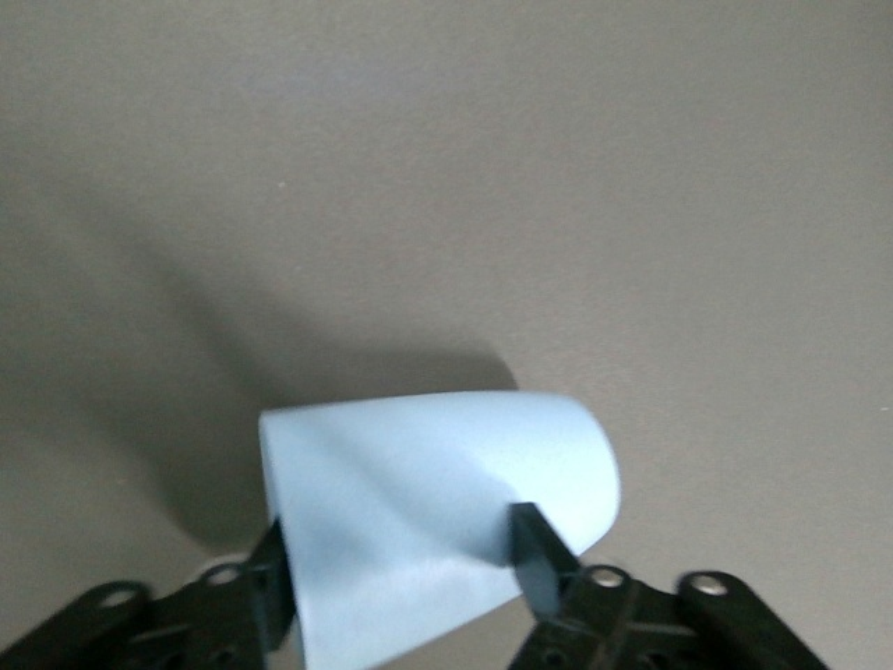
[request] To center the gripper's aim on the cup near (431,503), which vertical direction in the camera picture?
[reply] Up.
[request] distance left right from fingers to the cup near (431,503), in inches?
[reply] Right by 0.2 in.
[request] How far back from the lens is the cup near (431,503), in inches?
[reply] 5.4 in.
